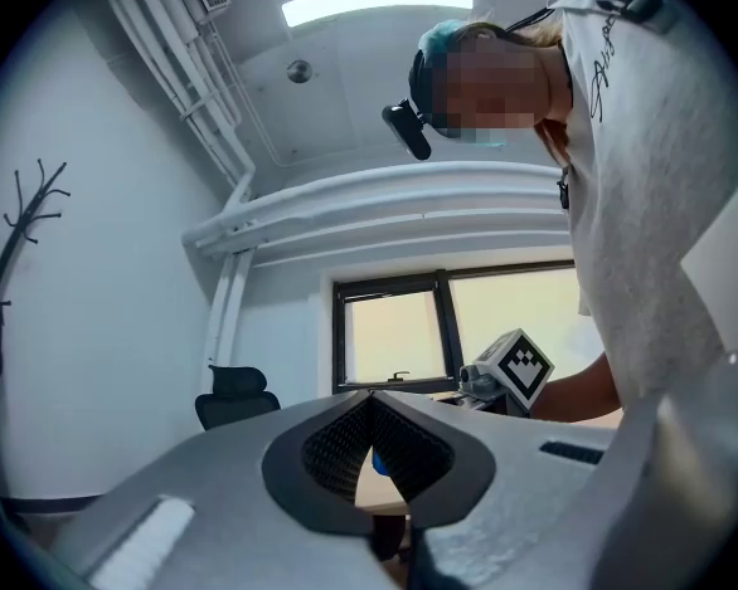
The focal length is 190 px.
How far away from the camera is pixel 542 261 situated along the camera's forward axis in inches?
54.36

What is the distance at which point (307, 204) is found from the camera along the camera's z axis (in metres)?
1.110

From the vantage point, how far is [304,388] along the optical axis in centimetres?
109.5

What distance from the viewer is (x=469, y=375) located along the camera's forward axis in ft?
0.642

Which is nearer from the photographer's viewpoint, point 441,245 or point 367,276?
point 441,245

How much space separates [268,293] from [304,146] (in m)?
1.669

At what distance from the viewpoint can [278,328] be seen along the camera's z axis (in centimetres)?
129.6

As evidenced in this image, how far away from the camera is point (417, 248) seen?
53.03 inches

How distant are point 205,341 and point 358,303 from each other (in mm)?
1232

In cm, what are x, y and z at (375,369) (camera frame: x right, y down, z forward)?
(5.3, 57.5, 140.9)

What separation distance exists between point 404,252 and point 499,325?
3.156ft

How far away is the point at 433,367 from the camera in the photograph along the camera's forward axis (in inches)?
52.59

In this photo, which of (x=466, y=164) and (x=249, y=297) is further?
(x=249, y=297)

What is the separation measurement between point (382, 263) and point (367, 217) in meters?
0.359

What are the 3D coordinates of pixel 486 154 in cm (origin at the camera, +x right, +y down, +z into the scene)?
(125.0, -151.2, 157.0)

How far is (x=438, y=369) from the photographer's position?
1322 millimetres

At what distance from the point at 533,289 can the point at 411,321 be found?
1152 mm

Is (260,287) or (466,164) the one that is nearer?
(466,164)

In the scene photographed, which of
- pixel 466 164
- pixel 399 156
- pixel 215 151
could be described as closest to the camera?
pixel 466 164

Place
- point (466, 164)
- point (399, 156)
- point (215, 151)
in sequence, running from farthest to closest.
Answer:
point (399, 156)
point (215, 151)
point (466, 164)

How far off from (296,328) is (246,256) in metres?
0.753

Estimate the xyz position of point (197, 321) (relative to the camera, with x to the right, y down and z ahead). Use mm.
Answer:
(-1424, 215, 1257)

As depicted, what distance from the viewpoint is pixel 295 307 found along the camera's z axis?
4.400 feet
